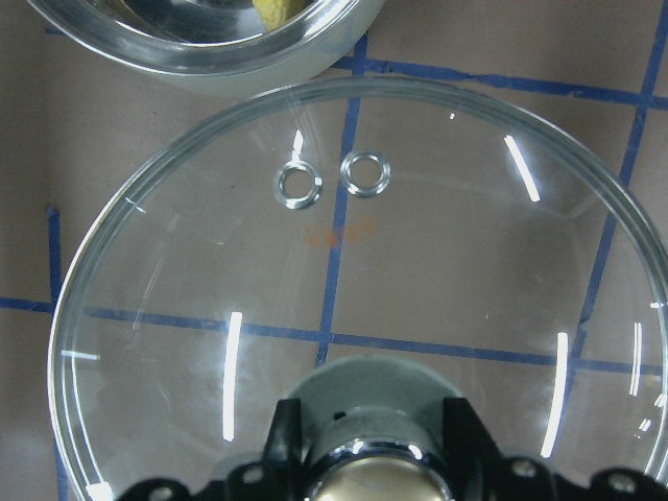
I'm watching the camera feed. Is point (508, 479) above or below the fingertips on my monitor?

below

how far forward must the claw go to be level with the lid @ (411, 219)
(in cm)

26.3

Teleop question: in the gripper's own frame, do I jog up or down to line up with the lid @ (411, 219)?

up

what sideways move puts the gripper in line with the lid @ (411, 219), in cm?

right 5.2

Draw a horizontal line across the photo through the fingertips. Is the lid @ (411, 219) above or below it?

above

